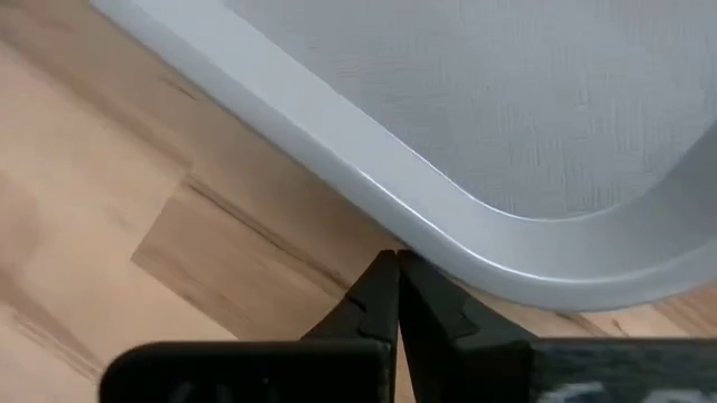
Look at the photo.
farther from camera (point (391, 316) vs point (179, 185)):
point (179, 185)
camera-to-point (331, 244) distance:
12 cm
depth to point (250, 31):
11 cm
camera range to point (444, 262):
10 cm
point (331, 244) to point (73, 81) straight line:
10 cm
distance camera to point (73, 81):
12 cm
distance from camera to point (83, 88):
12 cm
distance from point (444, 262) to point (250, 31):
9 cm
